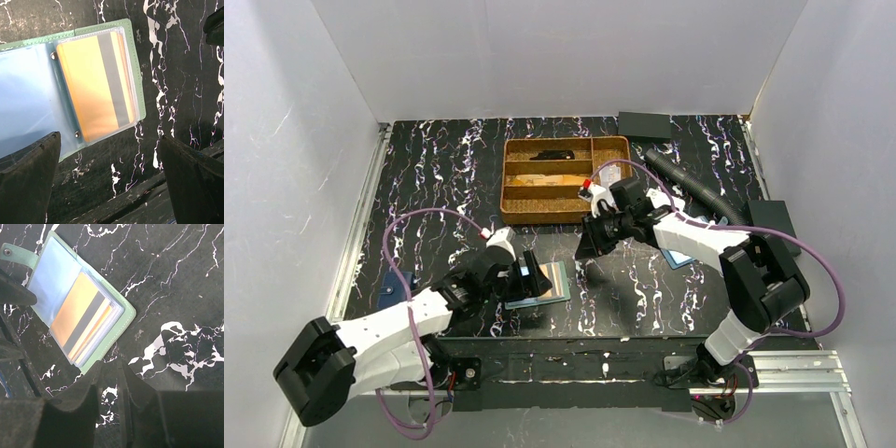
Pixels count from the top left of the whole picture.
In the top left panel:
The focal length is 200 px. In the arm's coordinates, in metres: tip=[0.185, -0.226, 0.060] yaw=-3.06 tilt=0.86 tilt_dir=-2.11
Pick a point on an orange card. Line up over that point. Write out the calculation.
Orange card: at (92, 88)
Where the gripper would land: (87, 127)
Gap right in the picture ≈ 0.005 m
Gap up in the picture ≈ 0.034 m
Picture right, in the arm's axes = (cos(yaw), sin(yaw)) = (cos(-3.06), sin(-3.06)) = (-0.997, -0.082)
Picture up, in the arm's axes = (-sin(yaw), cos(yaw)) = (0.082, -0.997)
Move = gap right × picture right + gap up × picture up = 0.005 × (-0.997, -0.082) + 0.034 × (0.082, -0.997) = (-0.002, -0.034) m
New position = tip + move = (0.185, -0.226) + (-0.002, -0.034) = (0.183, -0.260) m
Distance to move = √((-0.002)² + (-0.034)²) = 0.034 m
Already lined up (within 0.02 m)? 0.034 ≥ 0.02, so no
